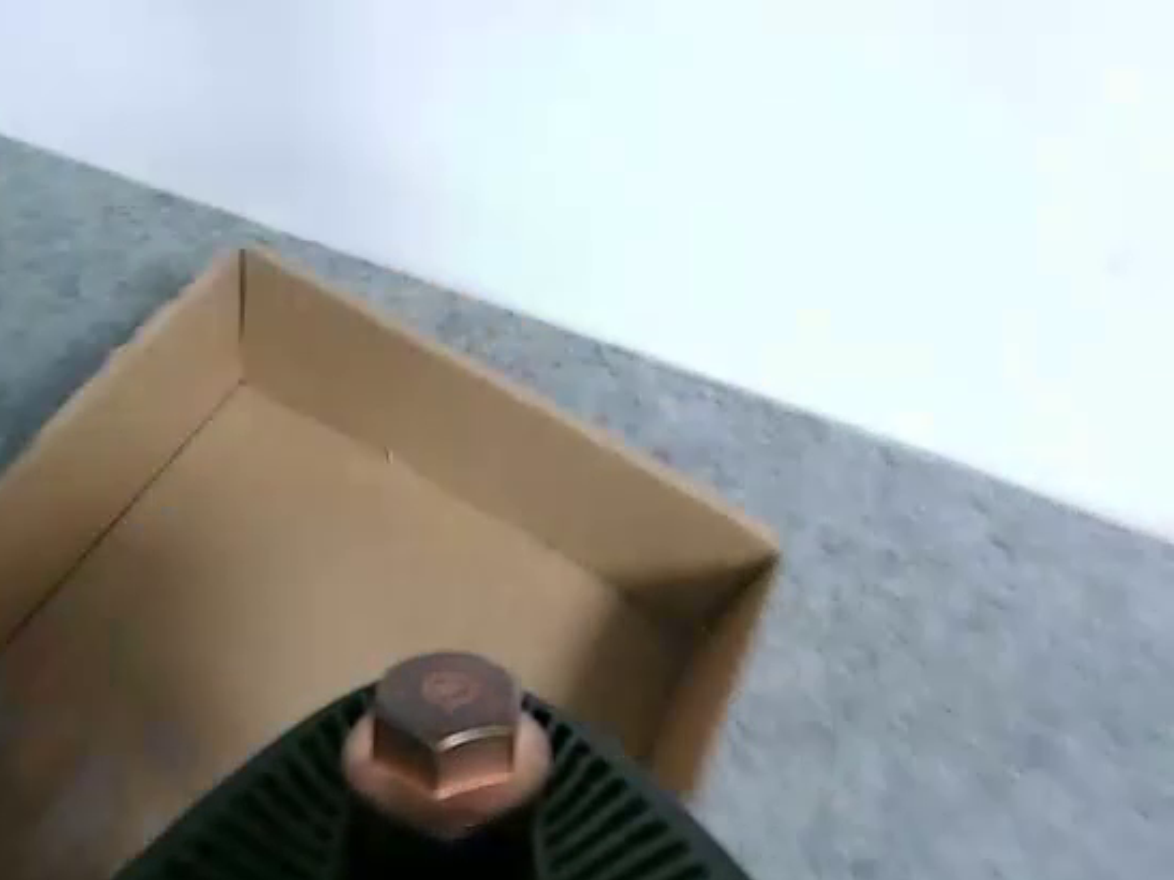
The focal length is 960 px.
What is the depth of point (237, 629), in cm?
23.8
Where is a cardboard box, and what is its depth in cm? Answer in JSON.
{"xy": [288, 499], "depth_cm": 26.0}
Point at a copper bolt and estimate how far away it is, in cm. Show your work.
Position in the image: (447, 752)
Opposite edges: (410, 821), (497, 668)
Span in the image = √((497 − 410)² + (821 − 668)²) = 176 px
Physical span ≈ 1.7 cm
Depth = focal length × physical span / span in the image = 960 × 1.7 / 176 = 9.3 cm
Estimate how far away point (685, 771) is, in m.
0.205
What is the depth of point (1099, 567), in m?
0.314
